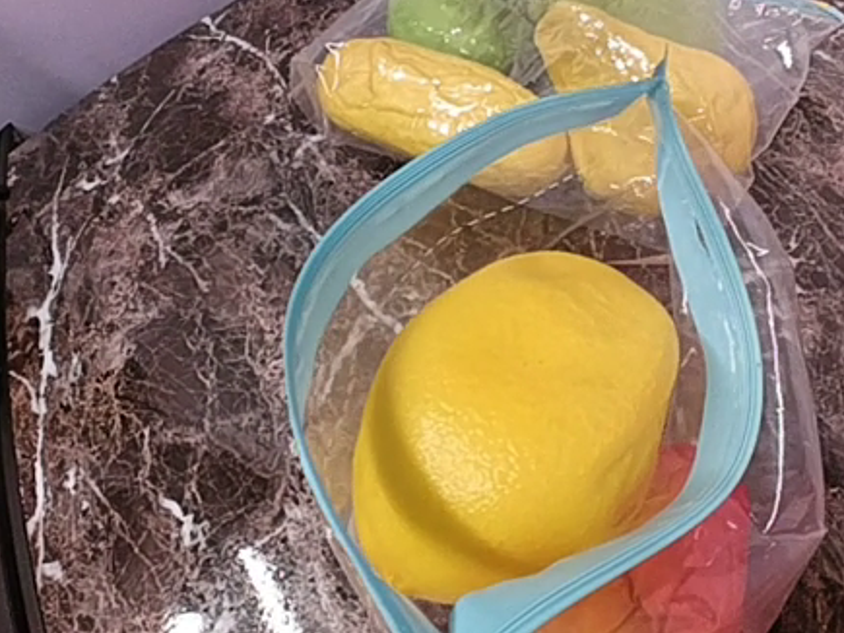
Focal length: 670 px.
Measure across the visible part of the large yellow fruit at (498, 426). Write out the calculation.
Physical size ≈ 5.4 cm
Endpoints: (369, 396), (654, 463)
Size in the image = √((654 − 369)² + (463 − 396)²) = 293 px
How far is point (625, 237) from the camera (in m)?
0.24
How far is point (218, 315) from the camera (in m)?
0.28
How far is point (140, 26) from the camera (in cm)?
44.5
